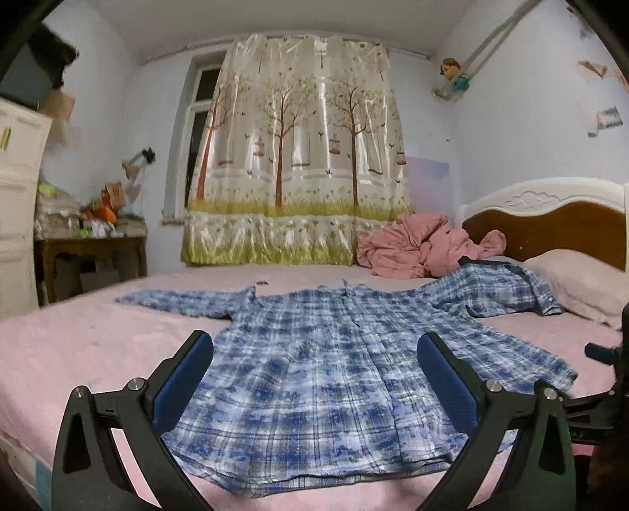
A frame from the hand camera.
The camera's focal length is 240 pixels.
Which one is less deep in the scene, the large blue-and-white plaid shirt @ (326, 365) or the crumpled pink quilt @ (424, 243)?
Answer:
large blue-and-white plaid shirt
Along the viewing direction, how far away is the spot at (279, 190)? (Unit: m) Leave out the unit.
Answer:
1.5
how far between the large blue-and-white plaid shirt @ (326, 365) and the crumpled pink quilt @ (424, 243)
(Unit: m) Leave out the unit.
Answer:
1.0
Find the distance between the spot at (283, 242) and the camera. (Unit: m) Leave out the unit.
Answer:
1.5
Give me the depth of the spot at (346, 110). (Unit: m) Leave out the unit.
Answer:
1.4
Checking: how far is the spot at (354, 434) from my camera right now? (Unit: m) Leave out the unit.
Answer:
0.2
Does the spot at (326, 269) lie beyond 3 m of the camera? Answer yes or no.
Answer:
no
